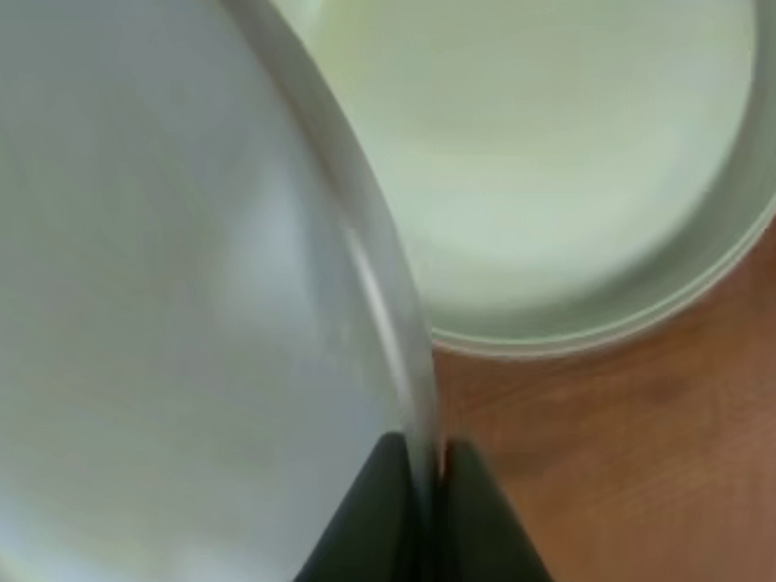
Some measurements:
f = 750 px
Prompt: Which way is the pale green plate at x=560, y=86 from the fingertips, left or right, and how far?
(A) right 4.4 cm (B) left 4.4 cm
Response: A

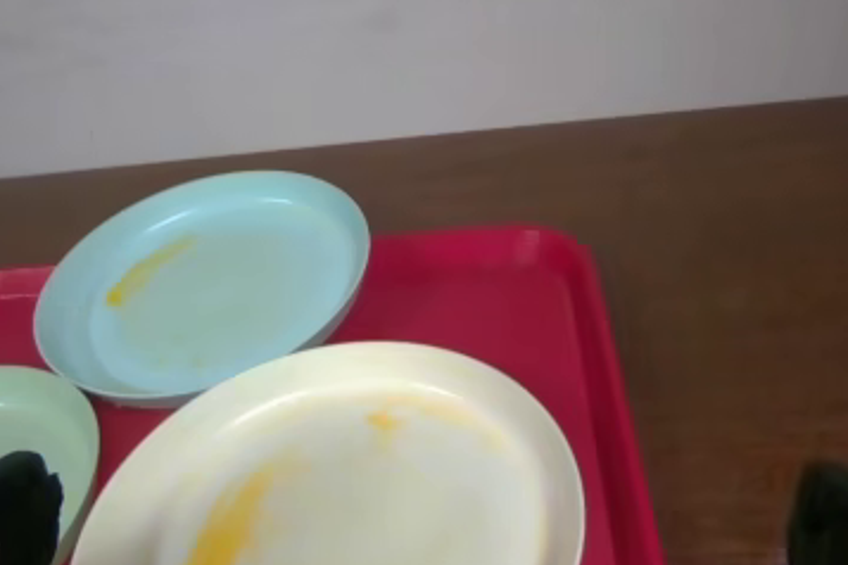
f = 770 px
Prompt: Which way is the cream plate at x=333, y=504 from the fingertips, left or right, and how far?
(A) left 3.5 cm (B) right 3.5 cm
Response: A

